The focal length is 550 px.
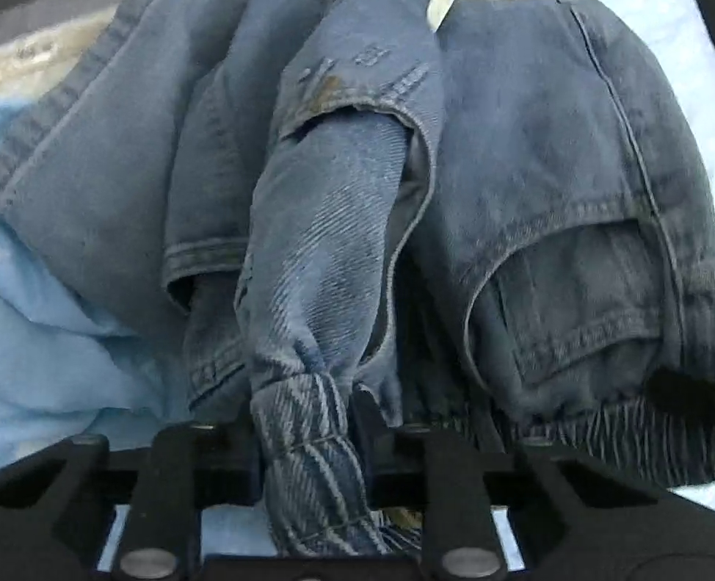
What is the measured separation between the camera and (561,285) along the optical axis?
0.758 feet

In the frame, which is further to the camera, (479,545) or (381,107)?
(381,107)

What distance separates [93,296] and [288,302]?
126mm

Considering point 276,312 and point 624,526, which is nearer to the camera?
point 624,526

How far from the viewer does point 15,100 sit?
8.32 inches

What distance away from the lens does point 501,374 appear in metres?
0.226

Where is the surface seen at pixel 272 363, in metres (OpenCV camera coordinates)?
(-0.019, 0.016, 0.121)

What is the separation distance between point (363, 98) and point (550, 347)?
138mm

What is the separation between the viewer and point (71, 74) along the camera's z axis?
0.218 meters

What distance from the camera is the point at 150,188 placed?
0.716 ft

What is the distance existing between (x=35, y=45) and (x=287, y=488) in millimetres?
258

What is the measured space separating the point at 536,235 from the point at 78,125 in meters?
0.207

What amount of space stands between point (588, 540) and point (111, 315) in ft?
0.679

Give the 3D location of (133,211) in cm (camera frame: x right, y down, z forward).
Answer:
(-9.5, -3.3, 21.7)

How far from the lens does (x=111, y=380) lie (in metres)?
0.217

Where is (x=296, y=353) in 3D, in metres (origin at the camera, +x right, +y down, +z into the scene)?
(-0.014, 0.014, 0.124)

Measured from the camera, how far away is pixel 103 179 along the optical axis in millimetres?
214

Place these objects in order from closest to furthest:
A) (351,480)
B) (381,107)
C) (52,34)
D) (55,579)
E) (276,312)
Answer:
(55,579), (351,480), (276,312), (381,107), (52,34)

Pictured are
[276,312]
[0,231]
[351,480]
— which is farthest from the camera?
[0,231]

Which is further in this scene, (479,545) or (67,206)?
(67,206)

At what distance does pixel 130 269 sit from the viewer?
8.55 inches

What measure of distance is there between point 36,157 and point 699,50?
107.9 centimetres

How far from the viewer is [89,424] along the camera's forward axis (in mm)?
213
